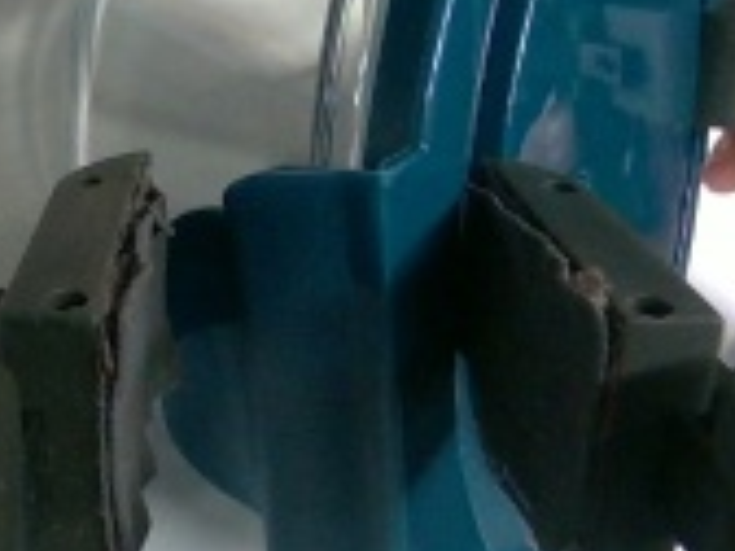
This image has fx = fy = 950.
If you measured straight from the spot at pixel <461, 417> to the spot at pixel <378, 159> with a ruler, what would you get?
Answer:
About 36 mm apart.
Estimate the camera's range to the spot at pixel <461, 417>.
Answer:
About 115 mm from the camera.
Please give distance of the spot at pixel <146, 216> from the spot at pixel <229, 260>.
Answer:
That's roughly 12 mm.
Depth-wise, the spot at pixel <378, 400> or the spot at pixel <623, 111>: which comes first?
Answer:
Should be the spot at pixel <378, 400>.
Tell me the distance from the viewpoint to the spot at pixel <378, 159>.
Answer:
The depth is 95 mm.
